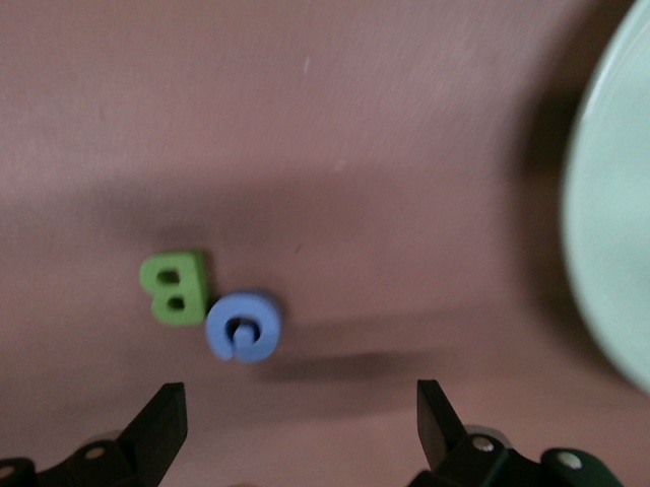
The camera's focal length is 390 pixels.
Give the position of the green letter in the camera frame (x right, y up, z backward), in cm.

(-6.6, -1.3, -16.7)

